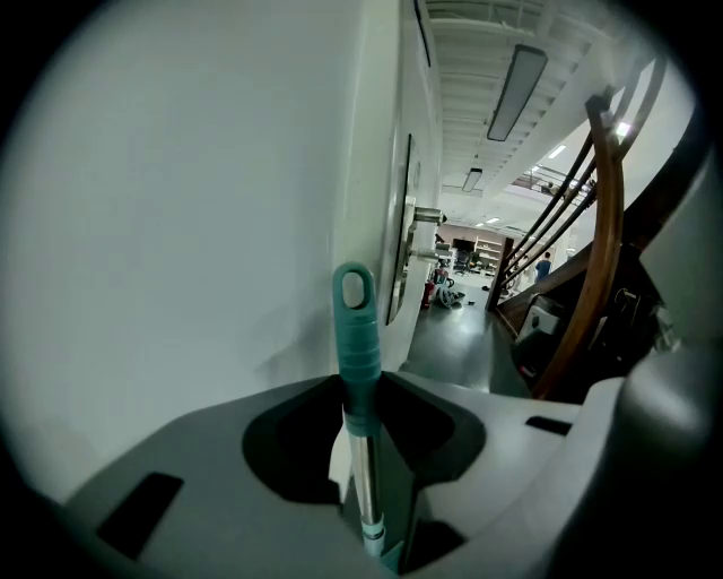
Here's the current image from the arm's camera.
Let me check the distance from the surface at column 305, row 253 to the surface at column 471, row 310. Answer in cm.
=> Estimated: 303.0 cm.
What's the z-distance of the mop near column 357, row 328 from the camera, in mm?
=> Somewhere near 94 mm.
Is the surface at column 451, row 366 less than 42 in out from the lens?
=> No.
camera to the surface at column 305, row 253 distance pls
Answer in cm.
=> It's about 8.9 cm away.
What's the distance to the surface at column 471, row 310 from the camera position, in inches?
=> It's roughly 98.4 in from the lens.
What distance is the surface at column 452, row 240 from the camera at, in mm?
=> 5527 mm.
